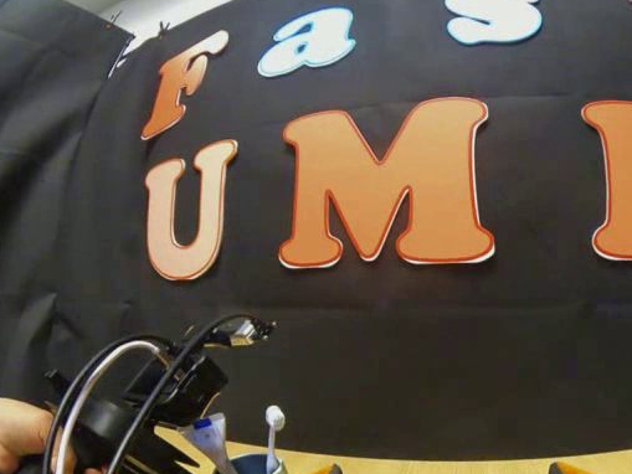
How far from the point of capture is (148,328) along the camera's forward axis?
83.9cm

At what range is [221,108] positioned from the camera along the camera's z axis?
848mm

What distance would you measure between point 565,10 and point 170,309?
1027 millimetres

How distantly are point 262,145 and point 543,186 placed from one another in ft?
1.68

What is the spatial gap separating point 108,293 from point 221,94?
0.60m

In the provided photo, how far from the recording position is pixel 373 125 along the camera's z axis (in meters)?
0.65

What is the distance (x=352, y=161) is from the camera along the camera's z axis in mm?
654

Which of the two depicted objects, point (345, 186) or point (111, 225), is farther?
point (111, 225)

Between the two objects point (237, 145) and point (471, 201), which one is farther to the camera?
point (237, 145)

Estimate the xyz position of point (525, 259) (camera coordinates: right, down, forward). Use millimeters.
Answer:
(288, 31, 494)

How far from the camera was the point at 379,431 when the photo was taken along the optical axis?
55.9 cm

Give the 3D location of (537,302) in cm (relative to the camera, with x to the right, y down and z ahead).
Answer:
(30.1, 9.7, 47.8)

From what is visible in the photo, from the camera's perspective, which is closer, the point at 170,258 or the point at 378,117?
the point at 378,117

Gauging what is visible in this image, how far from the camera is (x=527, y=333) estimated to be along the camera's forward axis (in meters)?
0.48

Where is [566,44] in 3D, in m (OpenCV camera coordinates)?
(0.383, -0.409, 0.515)

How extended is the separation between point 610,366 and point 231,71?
101.8 cm

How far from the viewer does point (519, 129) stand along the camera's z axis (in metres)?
0.53

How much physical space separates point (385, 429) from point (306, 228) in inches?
15.56

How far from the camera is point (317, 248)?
656 mm

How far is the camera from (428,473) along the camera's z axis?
46.4 centimetres

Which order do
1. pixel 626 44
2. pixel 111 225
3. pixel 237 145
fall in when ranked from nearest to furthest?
pixel 626 44 → pixel 237 145 → pixel 111 225

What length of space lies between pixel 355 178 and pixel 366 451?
51.0cm

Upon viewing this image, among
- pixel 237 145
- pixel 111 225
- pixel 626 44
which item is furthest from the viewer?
pixel 111 225
